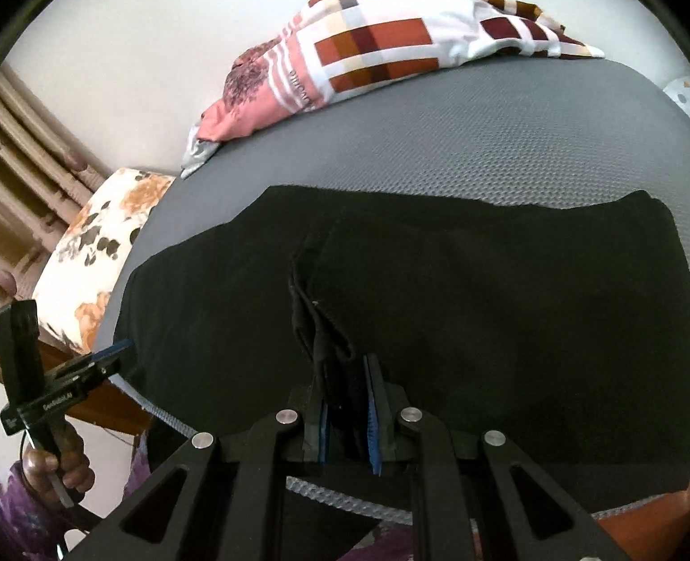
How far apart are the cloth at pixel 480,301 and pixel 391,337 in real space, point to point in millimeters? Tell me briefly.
Roughly 52 millimetres.

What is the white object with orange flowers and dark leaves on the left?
A floral pillow or cushion

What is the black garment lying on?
The black garment is lying on a grey, textured mattress.

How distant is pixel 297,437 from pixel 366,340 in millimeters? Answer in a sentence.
They're about 76 millimetres apart.

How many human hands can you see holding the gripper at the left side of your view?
One hand

